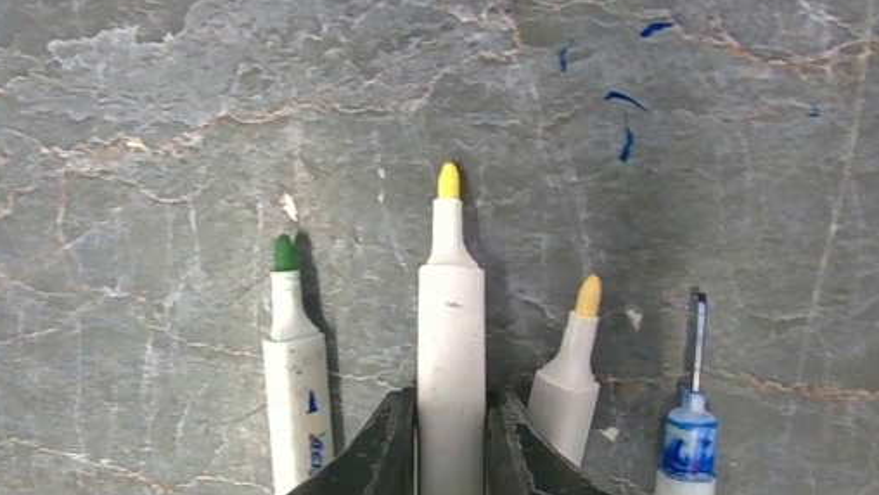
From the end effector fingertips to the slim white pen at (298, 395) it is 1.2 inches.
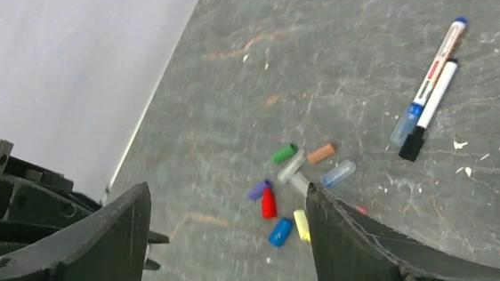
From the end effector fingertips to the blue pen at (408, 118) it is 11.2 inches.
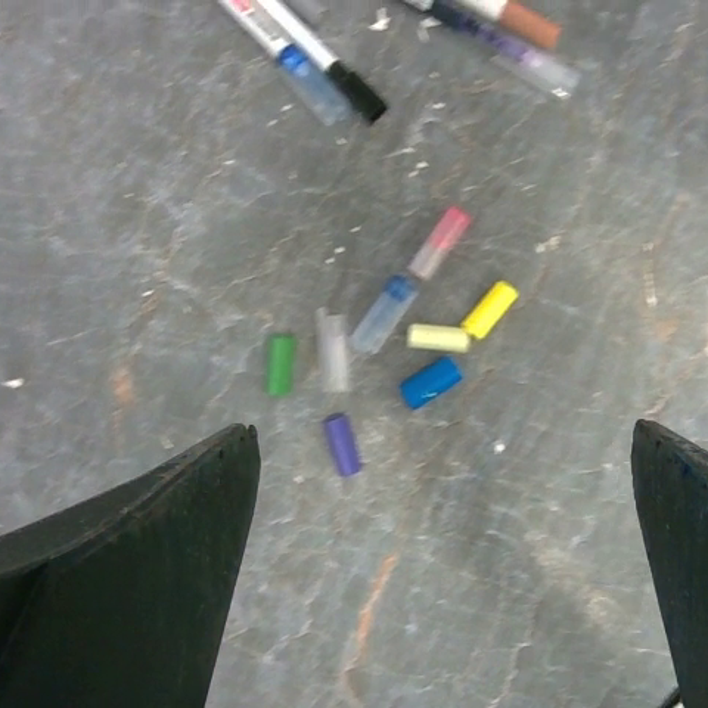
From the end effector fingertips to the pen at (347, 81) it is 9.2 inches.
